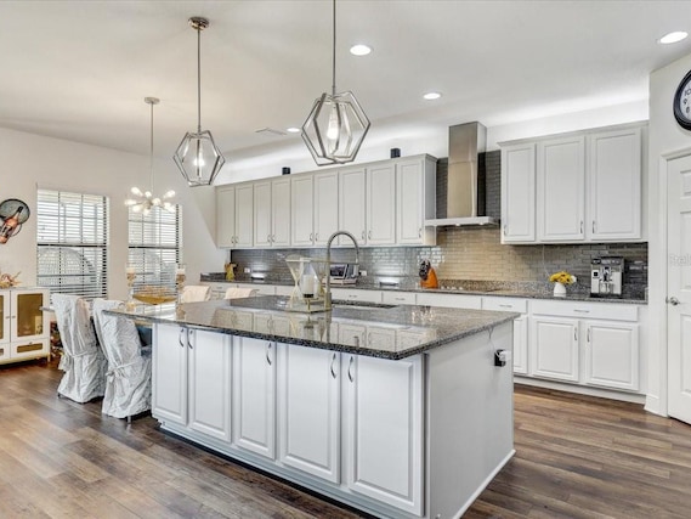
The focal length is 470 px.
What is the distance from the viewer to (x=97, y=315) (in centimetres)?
376

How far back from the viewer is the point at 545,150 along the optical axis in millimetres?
4683

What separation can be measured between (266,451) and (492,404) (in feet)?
4.24

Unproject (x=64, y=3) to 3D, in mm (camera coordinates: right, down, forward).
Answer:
(-1671, -1527, 2789)

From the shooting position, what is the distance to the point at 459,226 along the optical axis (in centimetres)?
557

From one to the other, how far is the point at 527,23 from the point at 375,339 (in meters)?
2.33

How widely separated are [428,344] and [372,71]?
2633 millimetres

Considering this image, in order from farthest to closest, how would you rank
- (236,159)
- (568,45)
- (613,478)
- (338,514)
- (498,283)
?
(236,159) > (498,283) > (568,45) > (613,478) > (338,514)

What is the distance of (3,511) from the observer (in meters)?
2.29

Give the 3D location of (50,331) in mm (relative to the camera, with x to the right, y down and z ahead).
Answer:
(-3568, 866, 5658)

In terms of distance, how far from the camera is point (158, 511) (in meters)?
2.30

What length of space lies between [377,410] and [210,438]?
53.1 inches

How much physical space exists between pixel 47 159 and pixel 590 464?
252 inches

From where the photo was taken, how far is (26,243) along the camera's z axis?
5600 mm

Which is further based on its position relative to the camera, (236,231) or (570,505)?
(236,231)

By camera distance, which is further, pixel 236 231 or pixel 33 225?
pixel 236 231

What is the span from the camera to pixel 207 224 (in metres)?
7.71

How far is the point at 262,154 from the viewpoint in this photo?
22.7 feet

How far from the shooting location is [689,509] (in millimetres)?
2354

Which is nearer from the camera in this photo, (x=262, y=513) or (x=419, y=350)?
(x=419, y=350)

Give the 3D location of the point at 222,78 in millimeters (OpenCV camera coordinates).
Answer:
(-1031, -1521, 3951)

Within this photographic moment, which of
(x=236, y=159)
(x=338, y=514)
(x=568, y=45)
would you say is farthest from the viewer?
(x=236, y=159)

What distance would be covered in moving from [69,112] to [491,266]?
4775 mm
